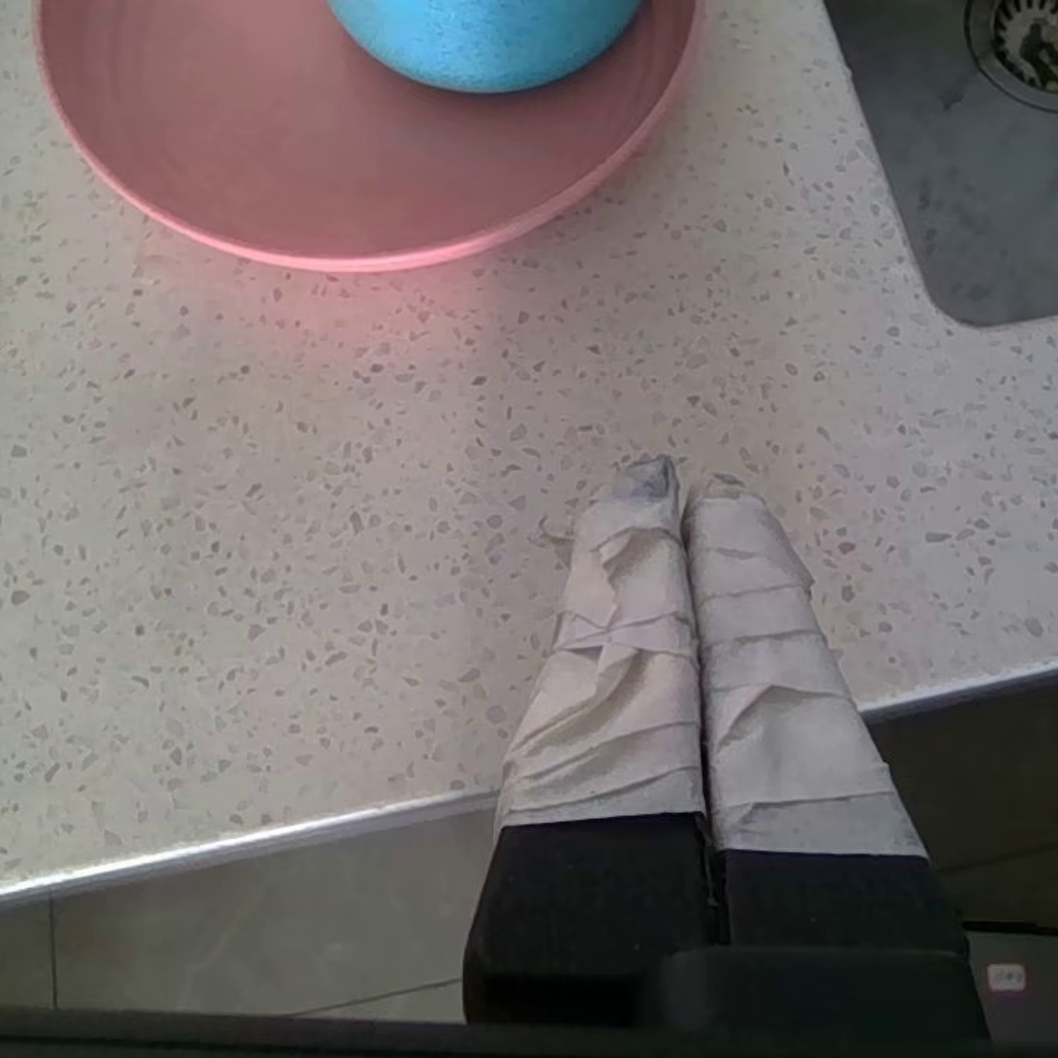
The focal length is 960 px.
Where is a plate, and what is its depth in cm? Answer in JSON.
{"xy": [341, 163], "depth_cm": 30.1}
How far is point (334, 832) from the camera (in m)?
0.25
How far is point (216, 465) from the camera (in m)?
0.28
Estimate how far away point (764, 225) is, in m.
0.30
